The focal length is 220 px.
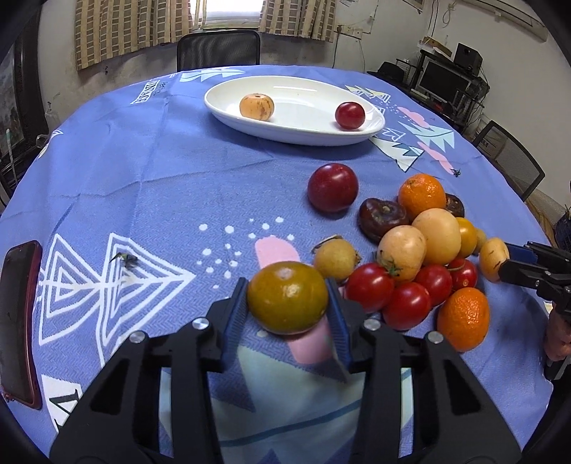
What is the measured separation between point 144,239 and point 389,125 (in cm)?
40.7

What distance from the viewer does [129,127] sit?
0.769ft

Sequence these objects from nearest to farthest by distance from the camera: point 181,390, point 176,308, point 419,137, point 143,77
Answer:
point 181,390 < point 176,308 < point 419,137 < point 143,77

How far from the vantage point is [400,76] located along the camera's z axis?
3.739ft

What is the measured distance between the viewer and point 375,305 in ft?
0.360

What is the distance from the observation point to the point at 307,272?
10.2 centimetres

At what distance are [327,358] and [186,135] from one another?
0.858 ft

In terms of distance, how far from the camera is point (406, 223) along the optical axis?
155 mm

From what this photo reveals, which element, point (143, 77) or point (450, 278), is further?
point (143, 77)

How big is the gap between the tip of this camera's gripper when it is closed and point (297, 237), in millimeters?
40

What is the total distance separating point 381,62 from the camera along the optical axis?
1248mm

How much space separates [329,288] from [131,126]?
1.080 feet

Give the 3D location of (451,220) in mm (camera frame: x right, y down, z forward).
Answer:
(126, -5, 131)

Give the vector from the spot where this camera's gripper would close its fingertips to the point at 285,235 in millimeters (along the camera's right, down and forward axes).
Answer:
(0, -28, 28)

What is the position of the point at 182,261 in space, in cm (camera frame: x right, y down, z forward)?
(-6.8, 2.3, 13.2)

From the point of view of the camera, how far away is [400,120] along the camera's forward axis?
0.375 metres

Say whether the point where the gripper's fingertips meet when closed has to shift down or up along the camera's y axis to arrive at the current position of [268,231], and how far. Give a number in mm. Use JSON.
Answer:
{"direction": "up", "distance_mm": 31}

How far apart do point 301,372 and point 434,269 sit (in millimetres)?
109

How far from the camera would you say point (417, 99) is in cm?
103.2

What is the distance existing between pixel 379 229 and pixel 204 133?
0.710 ft

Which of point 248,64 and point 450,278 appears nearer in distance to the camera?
point 450,278

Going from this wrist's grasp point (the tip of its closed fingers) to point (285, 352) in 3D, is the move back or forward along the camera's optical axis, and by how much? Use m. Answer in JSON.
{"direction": "back", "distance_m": 0.027}

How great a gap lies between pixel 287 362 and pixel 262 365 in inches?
0.52

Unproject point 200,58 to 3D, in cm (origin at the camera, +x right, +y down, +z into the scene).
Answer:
(-41.9, -83.3, 79.0)

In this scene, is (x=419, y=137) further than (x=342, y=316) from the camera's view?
Yes

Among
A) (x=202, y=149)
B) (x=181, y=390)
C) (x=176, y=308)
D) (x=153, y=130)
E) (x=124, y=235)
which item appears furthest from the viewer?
(x=153, y=130)

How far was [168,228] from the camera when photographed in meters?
0.145
